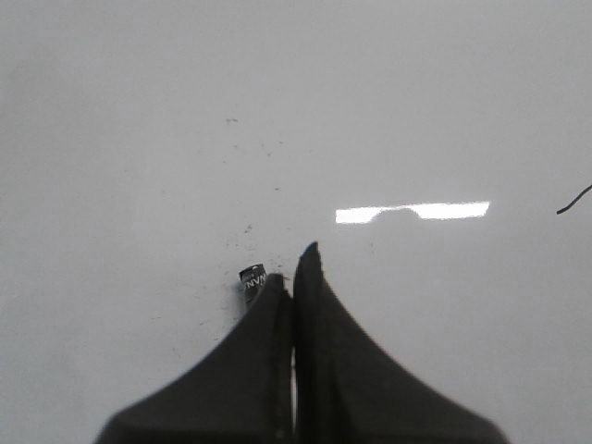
Give the depth of pixel (38, 248) relative to the camera. Answer in centimetres. Format: JSON
=> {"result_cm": 37.8}
What's the distance to pixel (124, 25) from the camera position, in centimetres? Format: JSON
=> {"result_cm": 40.3}
How far is pixel (491, 328) from me, looking through this camera, in centimetres? Format: JSON
=> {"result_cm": 36.3}
